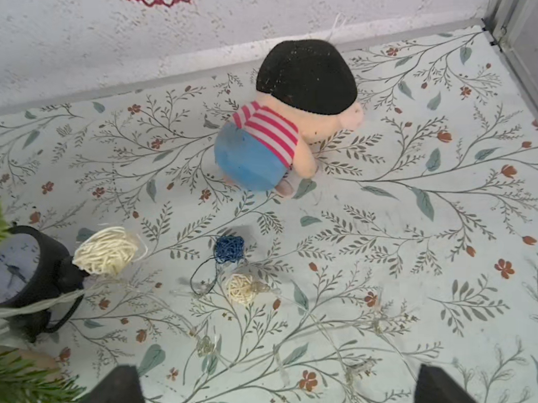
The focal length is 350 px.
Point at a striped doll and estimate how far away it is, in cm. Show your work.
Location: (270, 139)
Endpoints: (250, 189), (337, 52)
Size in the image = sqrt((337 - 250)**2 + (189 - 52)**2) = 162 px
Actual size ~ 16.1 cm
Depth = focal length * actual size / size in the image = 350 * 16.1 / 162 = 34.8 cm
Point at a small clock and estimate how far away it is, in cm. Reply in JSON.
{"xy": [15, 273], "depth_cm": 35.7}
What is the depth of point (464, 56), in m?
0.463
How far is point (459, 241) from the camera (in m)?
0.348
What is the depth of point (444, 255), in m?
0.343
